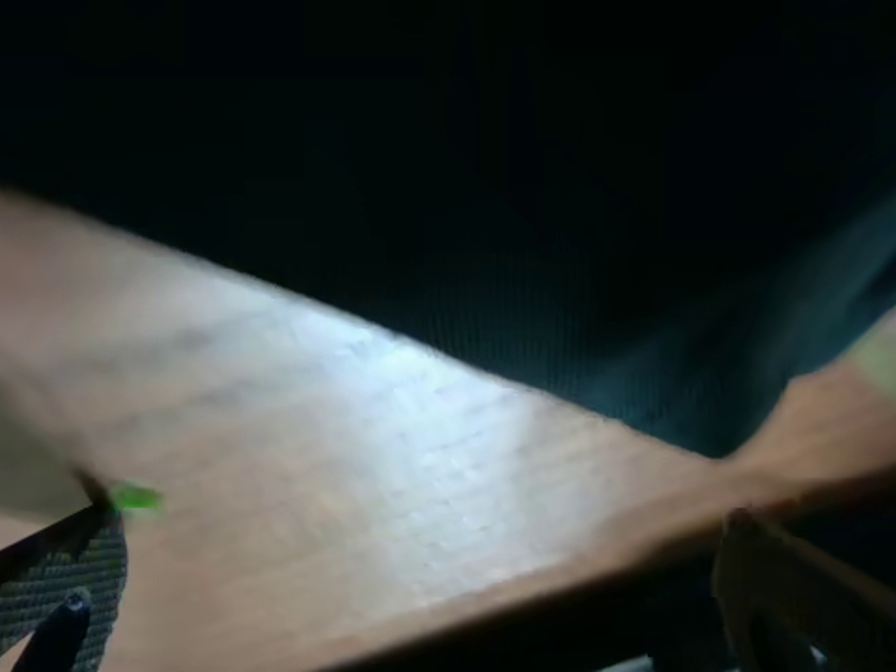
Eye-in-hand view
Q: What move in the plane perpendicular to the gripper's axis makes the tool tip face the black fabric garment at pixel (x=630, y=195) head-on? Use a full sentence.
A: Along its own axes, the gripper should go toward the black fabric garment by 2.5 cm right and 5.7 cm up.
